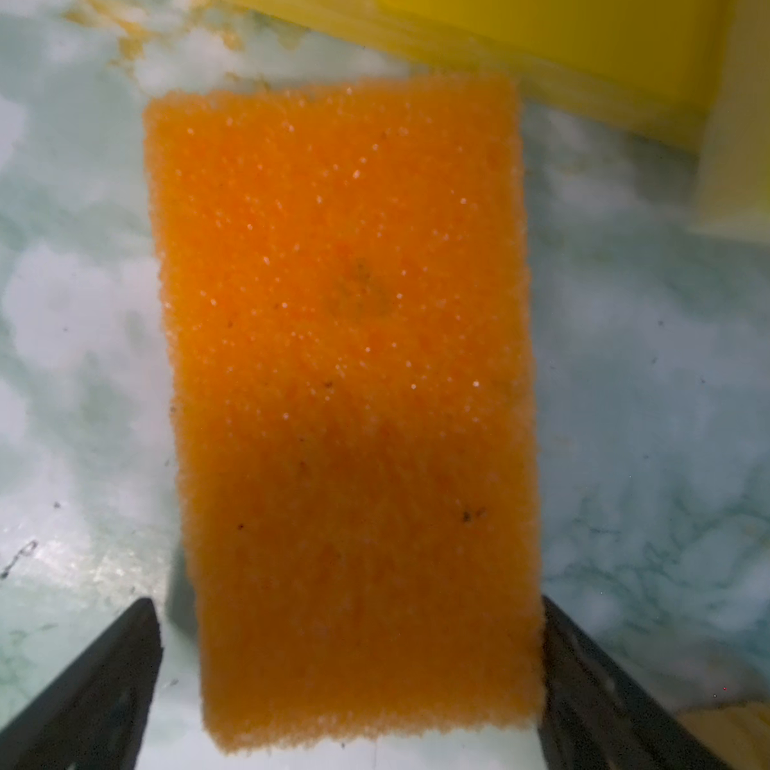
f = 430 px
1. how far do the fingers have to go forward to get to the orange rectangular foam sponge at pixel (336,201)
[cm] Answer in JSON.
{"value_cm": 2.2}
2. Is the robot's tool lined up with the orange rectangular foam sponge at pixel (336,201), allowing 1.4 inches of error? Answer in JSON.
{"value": false}
